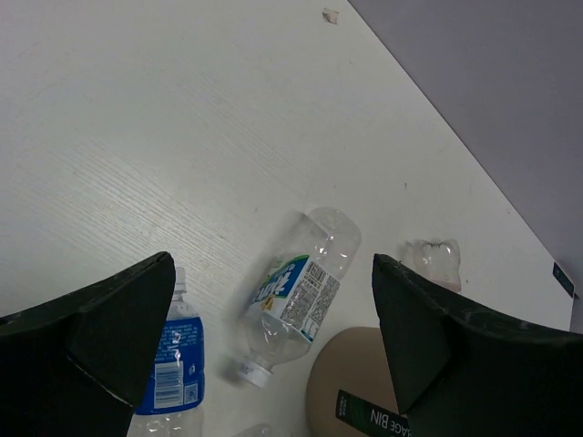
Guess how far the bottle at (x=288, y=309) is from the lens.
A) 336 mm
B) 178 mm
A) 336 mm
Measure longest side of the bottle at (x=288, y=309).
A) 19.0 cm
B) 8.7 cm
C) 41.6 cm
A) 19.0 cm
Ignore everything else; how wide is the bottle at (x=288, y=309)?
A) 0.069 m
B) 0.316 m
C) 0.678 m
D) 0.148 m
A) 0.069 m
